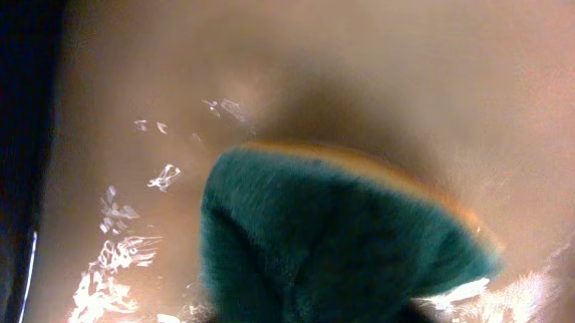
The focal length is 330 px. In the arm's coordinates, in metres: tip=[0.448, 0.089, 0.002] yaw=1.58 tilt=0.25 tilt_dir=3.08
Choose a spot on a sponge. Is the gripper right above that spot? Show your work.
Sponge: at (333, 241)
Where the gripper would land: (318, 289)
Offset right in the picture ≈ 0.004 m
Offset up in the picture ≈ 0.019 m
Picture right, in the arm's axes = (cos(yaw), sin(yaw)) = (cos(1.58), sin(1.58)) = (-0.009, 1.000)
Picture up, in the arm's axes = (-sin(yaw), cos(yaw)) = (-1.000, -0.009)
Move = offset right × picture right + offset up × picture up = 0.004 × (-0.009, 1.000) + 0.019 × (-1.000, -0.009) = (-0.019, 0.004) m
Goal = tip + move = (0.448, 0.089) + (-0.019, 0.004) = (0.429, 0.093) m
Length of the move = √((-0.019)² + 0.004²) = 0.019 m
Lined up (within 0.02 m)? 0.019 < 0.02, so yes
